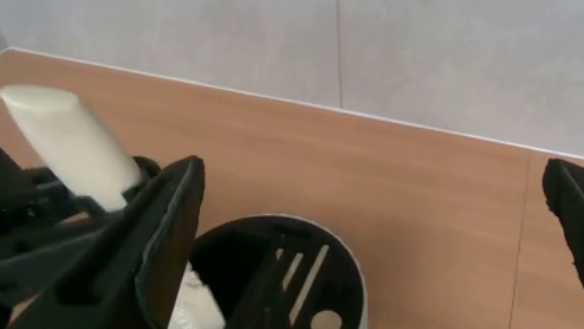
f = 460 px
### Compared with the holder near <276, 278>, is the point at <387, 39> closer to the camera?
No

### If I'm looking through this camera, how far away is the point at <354, 97> (centimeters)?
75.1

### At what distance from the camera does the point at <78, 279> appear (centimeters)?
8.3

### How far into the scene is the point at <54, 315>, counting from the camera (centimeters)?
7.6

### I want to know how far the point at <171, 251> is from the camera. I need it in centimeters.
10.1

### Out of the point at <440, 34> and the point at <96, 321>, which one is the farther away?
point at <440, 34>

